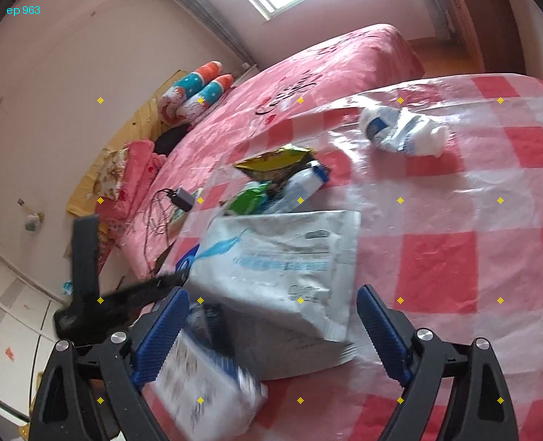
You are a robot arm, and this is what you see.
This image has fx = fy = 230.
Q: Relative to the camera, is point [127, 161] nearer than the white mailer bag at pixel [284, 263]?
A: no
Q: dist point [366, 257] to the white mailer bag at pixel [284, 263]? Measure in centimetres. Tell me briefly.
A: 6.1 centimetres or so.
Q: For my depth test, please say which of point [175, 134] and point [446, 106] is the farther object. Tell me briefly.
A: Point [175, 134], I'd say.
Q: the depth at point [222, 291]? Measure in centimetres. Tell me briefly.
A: 15.8 centimetres, roughly.
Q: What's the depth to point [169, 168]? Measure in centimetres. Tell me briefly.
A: I'd estimate 142.5 centimetres.
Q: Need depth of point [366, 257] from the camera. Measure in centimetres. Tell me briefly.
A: Point [366, 257] sits about 15.6 centimetres away.
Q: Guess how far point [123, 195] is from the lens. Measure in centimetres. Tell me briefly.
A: I'd say 138.9 centimetres.
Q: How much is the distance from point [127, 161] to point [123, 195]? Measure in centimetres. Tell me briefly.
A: Straight line: 25.4 centimetres.
